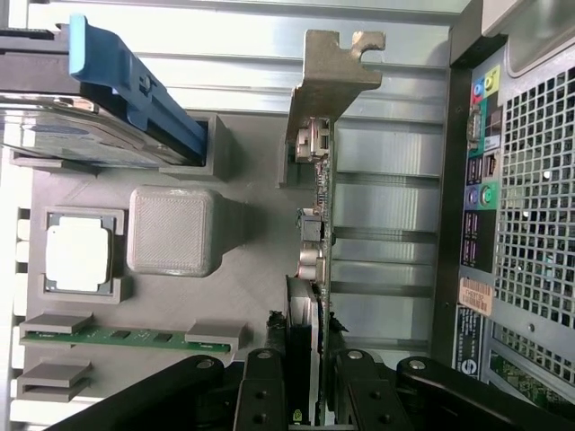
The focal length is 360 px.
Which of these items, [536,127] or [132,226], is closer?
[132,226]

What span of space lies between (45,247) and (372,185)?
9.42 inches

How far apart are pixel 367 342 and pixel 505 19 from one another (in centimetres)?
21.6

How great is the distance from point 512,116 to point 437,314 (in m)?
0.13

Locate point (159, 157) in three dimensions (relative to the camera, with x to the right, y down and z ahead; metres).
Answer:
(-0.071, -0.035, 0.196)

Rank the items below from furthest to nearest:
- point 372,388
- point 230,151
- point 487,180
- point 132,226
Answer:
point 230,151 > point 487,180 > point 132,226 > point 372,388

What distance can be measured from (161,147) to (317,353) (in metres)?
0.12

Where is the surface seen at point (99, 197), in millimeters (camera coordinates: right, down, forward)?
(-134, -16, 252)

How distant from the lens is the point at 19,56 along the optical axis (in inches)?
4.04

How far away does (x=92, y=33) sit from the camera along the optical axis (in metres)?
0.09

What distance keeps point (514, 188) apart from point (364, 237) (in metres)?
0.10

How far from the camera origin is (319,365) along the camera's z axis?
0.12m

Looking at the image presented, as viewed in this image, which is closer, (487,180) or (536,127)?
(536,127)

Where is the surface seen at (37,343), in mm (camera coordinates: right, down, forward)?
(-162, 81, 227)

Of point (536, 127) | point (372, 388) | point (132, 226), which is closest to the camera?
point (372, 388)

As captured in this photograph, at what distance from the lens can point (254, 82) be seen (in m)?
0.26

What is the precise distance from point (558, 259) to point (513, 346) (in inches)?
3.30

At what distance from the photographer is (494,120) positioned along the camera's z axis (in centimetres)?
20.7

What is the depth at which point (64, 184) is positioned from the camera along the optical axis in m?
0.25

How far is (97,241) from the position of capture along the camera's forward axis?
23.8 centimetres

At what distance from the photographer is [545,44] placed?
18.0cm

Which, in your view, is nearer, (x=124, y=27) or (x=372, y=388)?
(x=372, y=388)

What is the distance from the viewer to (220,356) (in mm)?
231
